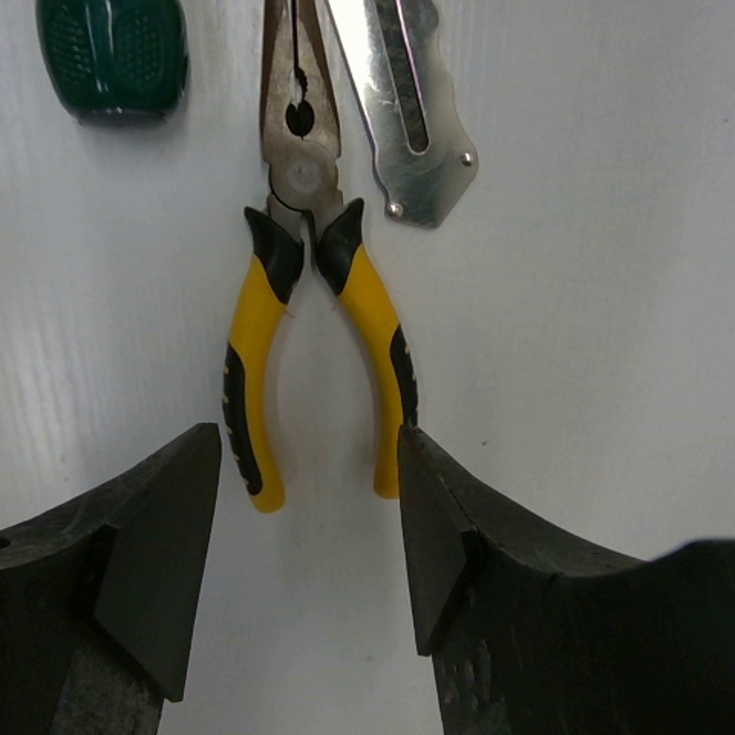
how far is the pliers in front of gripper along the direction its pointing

7.5 centimetres

